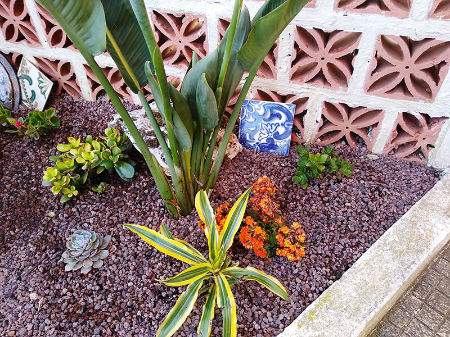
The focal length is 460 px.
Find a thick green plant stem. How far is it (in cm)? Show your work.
Location: (136, 136)
Endpoints: (81, 50), (179, 217)
Size in pixels = sqrt((179 - 81)^2 + (217 - 50)^2) = 194 px
Physical size: about 45.7 cm
Depth = focal length * physical size / size in pixels = 460 * 45.7 / 194 = 108.4 cm
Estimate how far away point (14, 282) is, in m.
1.137
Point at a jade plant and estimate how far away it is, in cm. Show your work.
Location: (88, 164)
Endpoints: (42, 183), (131, 145)
Size in pixels = sqrt((131 - 42)^2 + (183 - 145)^2) = 97 px
Physical size: about 28.1 cm
Depth = focal length * physical size / size in pixels = 460 * 28.1 / 97 = 133.3 cm
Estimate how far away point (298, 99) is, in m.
1.420
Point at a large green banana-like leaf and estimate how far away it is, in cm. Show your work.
Location: (233, 60)
Endpoints: (224, 106), (244, 7)
Size in pixels = sqrt((244 - 224)^2 + (106 - 7)^2) = 101 px
Physical size: about 24.7 cm
Depth = focal length * physical size / size in pixels = 460 * 24.7 / 101 = 112.5 cm
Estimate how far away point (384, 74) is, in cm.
128.2
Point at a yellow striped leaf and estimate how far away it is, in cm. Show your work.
Location: (165, 244)
Endpoints: (125, 223), (201, 263)
Size in pixels = sqrt((201 - 125)^2 + (263 - 223)^2) = 86 px
Physical size: about 19.6 cm
Depth = focal length * physical size / size in pixels = 460 * 19.6 / 86 = 104.8 cm
